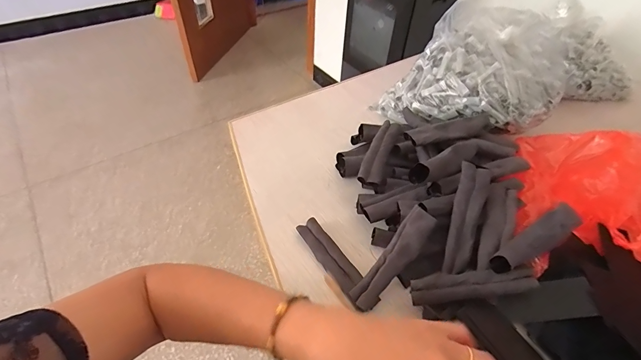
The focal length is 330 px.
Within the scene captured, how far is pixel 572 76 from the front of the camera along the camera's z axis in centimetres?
72.2

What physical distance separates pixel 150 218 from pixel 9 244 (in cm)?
48.0

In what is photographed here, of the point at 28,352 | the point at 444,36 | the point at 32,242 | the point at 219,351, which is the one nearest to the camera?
the point at 28,352

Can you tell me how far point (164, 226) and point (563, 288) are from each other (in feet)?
4.65

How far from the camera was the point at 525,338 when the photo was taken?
406 mm

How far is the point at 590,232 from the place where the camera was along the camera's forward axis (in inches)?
19.70

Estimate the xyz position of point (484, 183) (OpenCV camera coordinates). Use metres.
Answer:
(0.208, 0.004, 0.421)

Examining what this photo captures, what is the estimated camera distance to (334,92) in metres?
0.77

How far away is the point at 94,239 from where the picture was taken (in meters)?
1.31

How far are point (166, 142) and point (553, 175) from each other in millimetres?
1782

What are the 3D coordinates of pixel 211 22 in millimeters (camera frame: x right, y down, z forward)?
(-792, -1144, 2424)

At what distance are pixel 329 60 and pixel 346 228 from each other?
6.288ft

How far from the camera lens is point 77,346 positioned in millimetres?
242

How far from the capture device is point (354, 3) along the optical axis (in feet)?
4.16

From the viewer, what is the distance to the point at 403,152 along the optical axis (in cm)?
54.5

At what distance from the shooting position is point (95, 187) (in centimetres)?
159.2

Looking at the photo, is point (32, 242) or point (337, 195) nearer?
point (337, 195)

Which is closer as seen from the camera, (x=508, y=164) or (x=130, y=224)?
(x=508, y=164)

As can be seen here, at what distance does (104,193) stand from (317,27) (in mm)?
1525

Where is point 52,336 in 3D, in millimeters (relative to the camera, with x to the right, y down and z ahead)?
(-190, 111, 236)

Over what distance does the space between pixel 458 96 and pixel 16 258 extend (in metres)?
1.57

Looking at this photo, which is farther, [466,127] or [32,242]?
[32,242]

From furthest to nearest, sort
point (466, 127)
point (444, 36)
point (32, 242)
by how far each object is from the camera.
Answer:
point (32, 242)
point (444, 36)
point (466, 127)
